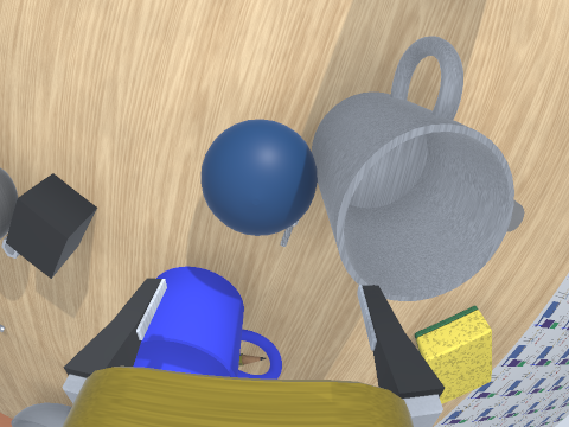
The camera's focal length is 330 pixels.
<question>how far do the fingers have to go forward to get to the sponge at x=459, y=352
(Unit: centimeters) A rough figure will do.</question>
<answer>9 cm more.</answer>
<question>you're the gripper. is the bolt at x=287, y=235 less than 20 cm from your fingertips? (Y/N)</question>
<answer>Y</answer>
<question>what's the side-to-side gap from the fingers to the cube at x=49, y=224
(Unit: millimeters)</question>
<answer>Probably 149 mm to the left.</answer>
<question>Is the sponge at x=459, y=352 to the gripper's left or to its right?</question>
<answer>Easy: right.</answer>
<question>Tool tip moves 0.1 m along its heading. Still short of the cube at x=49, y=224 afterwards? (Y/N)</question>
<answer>N</answer>
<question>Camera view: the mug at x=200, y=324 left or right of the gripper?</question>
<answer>Left.</answer>
